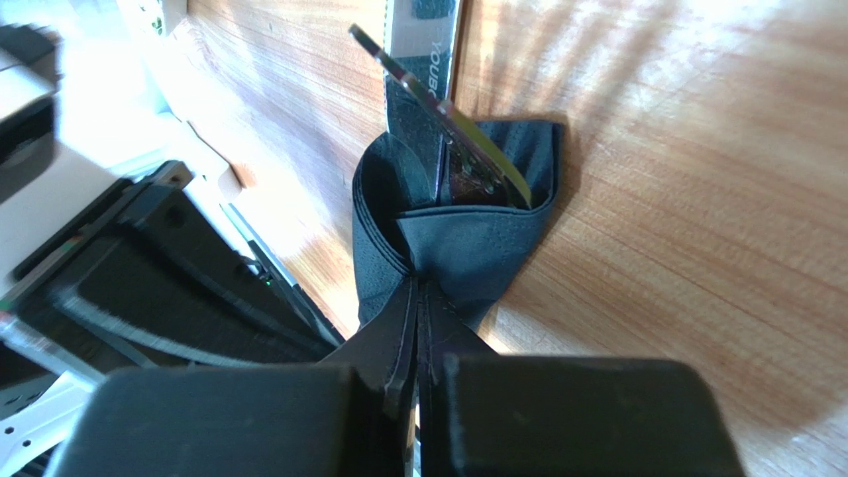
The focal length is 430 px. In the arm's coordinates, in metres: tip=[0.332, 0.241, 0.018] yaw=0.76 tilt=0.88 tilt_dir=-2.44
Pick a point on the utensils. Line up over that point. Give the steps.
Utensils: pixel (468, 149)
Going straight down, the gripper lands at: (434, 273)
Error right in the image ≈ 0.017 m
Error up in the image ≈ 0.068 m
Image right, in the arm's axes = (cos(yaw), sin(yaw)) = (cos(0.76), sin(0.76)) = (0.725, 0.689)
Image up, in the arm's axes = (-sin(yaw), cos(yaw)) = (-0.689, 0.725)
Move = error right × image right + error up × image up = 0.017 × (0.725, 0.689) + 0.068 × (-0.689, 0.725) = (-0.035, 0.061) m
Target = tip + move = (0.332, 0.241) + (-0.035, 0.061) = (0.297, 0.302) m
Length of the move = √((-0.035)² + 0.061²) = 0.070 m
Lined up already (within 0.02 m)? 0.070 ≥ 0.02, so no
